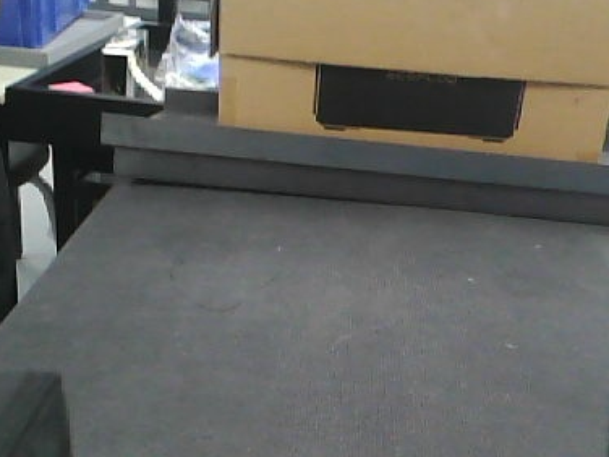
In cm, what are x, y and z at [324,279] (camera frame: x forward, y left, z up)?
(75.8, -2.0, -4.8)

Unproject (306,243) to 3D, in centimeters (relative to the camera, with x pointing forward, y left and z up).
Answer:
(82.2, -0.3, -1.6)

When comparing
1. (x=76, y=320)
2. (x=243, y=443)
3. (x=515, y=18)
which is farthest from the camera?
(x=515, y=18)

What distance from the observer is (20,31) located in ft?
4.607

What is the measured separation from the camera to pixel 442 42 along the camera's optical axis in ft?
2.825

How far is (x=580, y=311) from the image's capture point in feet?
2.439

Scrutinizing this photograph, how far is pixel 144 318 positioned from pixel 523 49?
19.81 inches

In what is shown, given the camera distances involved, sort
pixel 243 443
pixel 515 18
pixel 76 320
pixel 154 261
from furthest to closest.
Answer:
pixel 515 18 > pixel 154 261 > pixel 76 320 > pixel 243 443

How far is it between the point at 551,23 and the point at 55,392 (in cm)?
84.7

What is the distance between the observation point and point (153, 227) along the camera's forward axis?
834mm

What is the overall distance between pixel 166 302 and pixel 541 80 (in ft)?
1.593

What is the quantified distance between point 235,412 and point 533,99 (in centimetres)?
52.5

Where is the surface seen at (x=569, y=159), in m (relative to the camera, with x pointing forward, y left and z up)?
(0.931, -0.314, 0.082)

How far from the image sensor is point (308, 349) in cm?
65.6

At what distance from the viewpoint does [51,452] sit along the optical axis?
103 mm

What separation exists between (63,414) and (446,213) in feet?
2.741

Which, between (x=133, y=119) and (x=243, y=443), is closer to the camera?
(x=243, y=443)

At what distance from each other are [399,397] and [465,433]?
0.188 feet

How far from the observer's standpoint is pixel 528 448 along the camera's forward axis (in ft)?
1.855

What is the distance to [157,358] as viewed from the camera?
63.1 cm

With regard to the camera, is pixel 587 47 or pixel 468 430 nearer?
pixel 468 430

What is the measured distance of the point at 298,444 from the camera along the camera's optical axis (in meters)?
0.552

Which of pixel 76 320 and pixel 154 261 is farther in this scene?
pixel 154 261
